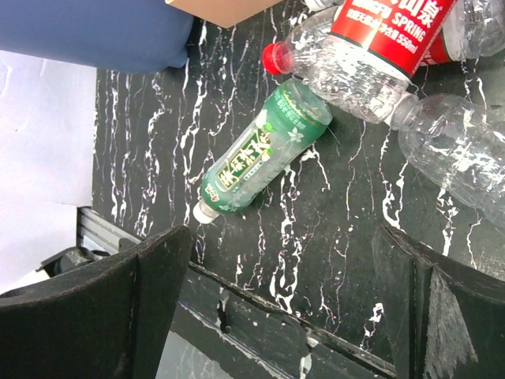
If the red-and-white label at 393,27 tows the green bottle at 290,122 behind it, which way is the pair heading in the image, right or left?
Right.
Which edge of the image, right or left, should be trimmed inward to remove the red-and-white label at 393,27 while keeping the green bottle at 290,122?
Right.
If detections are sorted by top-left-origin y in ascending order, which comes first, the red-and-white label at 393,27 or the green bottle at 290,122?
The red-and-white label.
